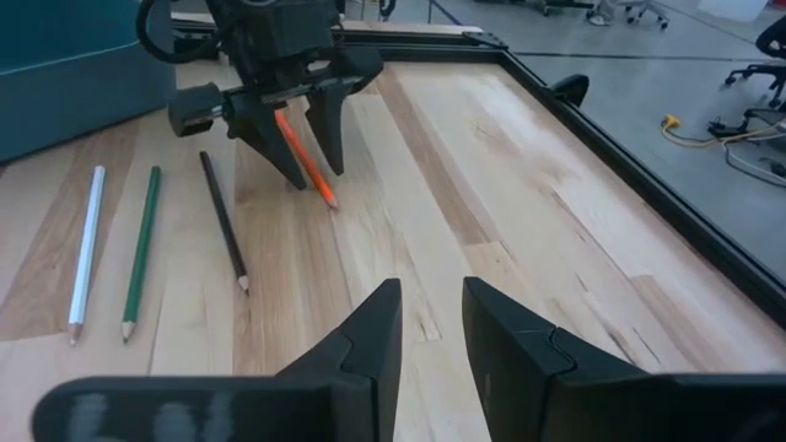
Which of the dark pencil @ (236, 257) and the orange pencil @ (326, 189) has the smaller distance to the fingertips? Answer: the dark pencil
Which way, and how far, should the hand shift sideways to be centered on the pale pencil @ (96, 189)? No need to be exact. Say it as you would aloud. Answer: left: twenty-five centimetres
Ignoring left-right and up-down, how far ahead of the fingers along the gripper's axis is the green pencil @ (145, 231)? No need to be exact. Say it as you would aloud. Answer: eighteen centimetres
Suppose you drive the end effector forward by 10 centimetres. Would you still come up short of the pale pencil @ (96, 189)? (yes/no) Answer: yes
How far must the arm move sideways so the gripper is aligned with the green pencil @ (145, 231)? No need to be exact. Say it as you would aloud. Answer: left: twenty centimetres
